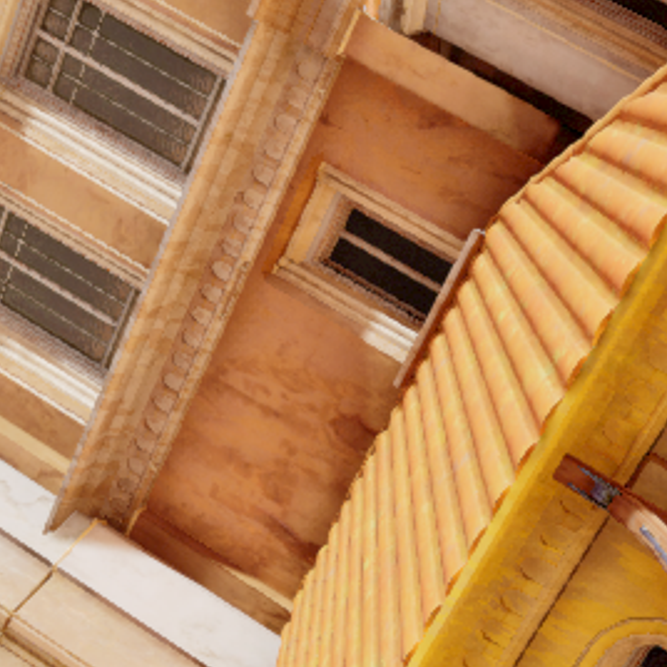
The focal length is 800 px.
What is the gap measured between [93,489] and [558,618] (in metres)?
5.15

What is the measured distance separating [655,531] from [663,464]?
49 centimetres

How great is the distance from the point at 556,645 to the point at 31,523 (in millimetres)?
5520

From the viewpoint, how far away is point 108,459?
821cm

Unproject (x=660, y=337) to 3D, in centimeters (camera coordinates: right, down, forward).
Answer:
(174, 2, 395)

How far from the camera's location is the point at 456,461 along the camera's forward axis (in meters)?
4.89

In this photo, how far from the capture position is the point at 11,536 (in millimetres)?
8256

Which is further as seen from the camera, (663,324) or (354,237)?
(354,237)

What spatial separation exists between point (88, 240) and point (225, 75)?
2.03 metres

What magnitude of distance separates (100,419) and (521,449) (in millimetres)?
4922

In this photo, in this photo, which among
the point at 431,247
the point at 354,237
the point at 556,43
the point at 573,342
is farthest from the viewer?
the point at 556,43

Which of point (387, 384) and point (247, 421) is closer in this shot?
point (387, 384)

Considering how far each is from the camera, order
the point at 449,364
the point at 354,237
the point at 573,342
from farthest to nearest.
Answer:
1. the point at 354,237
2. the point at 449,364
3. the point at 573,342

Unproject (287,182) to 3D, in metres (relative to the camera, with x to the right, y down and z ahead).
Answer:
(-0.33, -1.33, 7.31)

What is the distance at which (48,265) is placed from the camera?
8.94 metres

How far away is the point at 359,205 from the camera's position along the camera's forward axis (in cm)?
739

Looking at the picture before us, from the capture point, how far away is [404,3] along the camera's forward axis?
8843 millimetres

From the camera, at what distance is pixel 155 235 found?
309 inches

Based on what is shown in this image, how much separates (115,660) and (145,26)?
5.79m

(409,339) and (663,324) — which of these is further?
(409,339)

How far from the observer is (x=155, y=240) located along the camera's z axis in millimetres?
7859

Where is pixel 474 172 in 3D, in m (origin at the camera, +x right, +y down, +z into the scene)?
(1.23, -1.35, 6.64)

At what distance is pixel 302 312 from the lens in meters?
7.49
